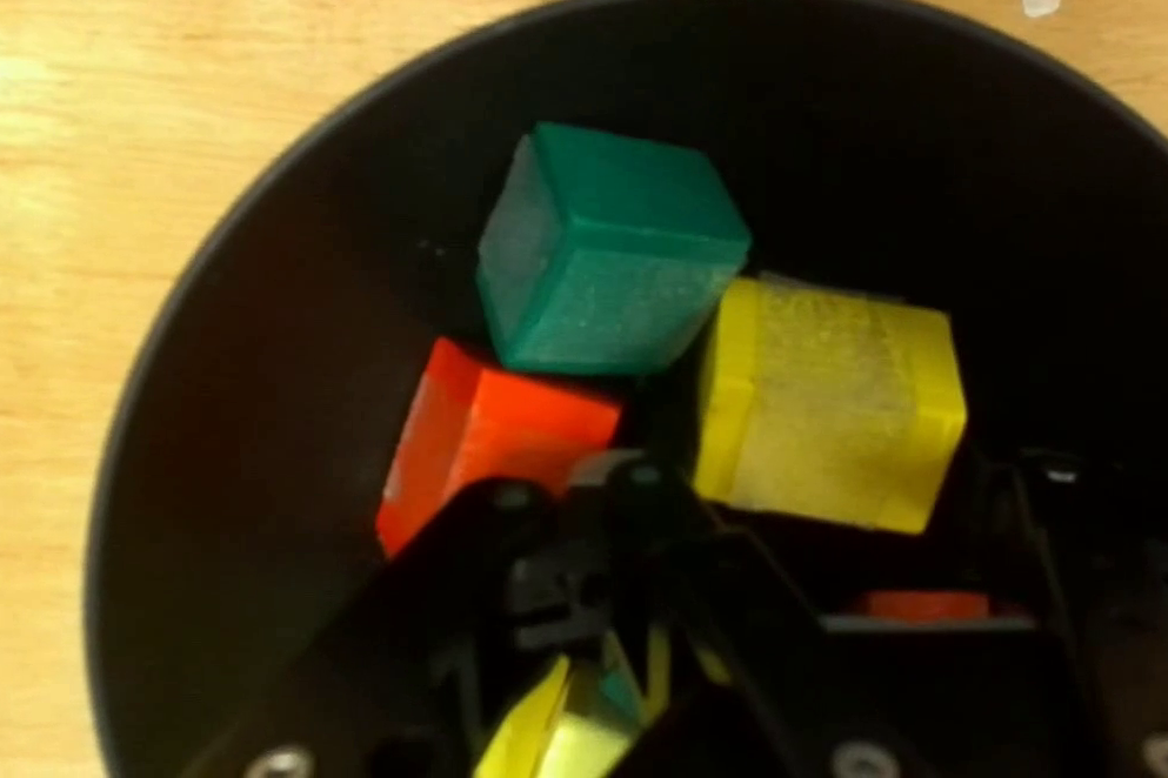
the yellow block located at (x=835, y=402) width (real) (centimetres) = 4.3
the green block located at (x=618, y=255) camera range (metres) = 0.125
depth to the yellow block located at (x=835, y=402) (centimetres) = 13.6
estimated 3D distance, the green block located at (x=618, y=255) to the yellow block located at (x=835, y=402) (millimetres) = 42
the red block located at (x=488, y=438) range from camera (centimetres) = 13.6
